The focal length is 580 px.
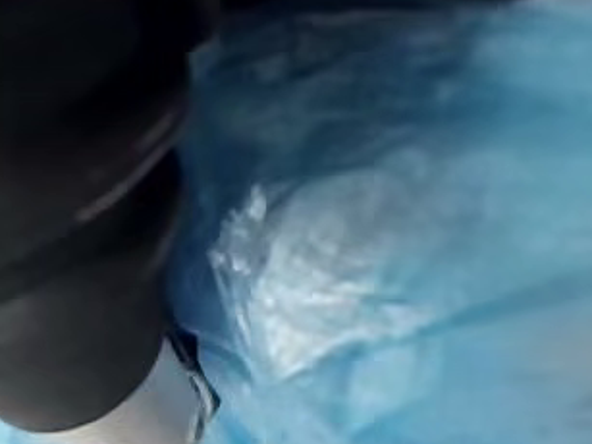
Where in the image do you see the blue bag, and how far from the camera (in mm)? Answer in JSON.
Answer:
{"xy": [504, 248], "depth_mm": 102}

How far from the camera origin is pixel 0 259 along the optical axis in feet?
0.20

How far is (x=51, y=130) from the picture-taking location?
0.191 ft

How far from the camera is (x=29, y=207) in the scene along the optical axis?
2.30 inches

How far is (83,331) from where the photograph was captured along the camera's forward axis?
0.240 feet

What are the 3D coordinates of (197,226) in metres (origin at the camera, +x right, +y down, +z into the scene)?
(-0.016, 0.001, 0.096)

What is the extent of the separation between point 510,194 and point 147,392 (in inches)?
2.72

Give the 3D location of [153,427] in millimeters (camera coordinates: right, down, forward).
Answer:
(-24, 34, 92)

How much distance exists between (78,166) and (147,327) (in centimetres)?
3.0

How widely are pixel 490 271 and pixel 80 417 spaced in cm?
7.0

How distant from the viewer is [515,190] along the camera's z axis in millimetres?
105

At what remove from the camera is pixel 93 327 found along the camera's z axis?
0.07m

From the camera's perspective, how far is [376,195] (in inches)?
3.91

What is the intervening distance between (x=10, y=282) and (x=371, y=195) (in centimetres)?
5.8

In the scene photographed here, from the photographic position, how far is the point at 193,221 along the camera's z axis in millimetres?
96
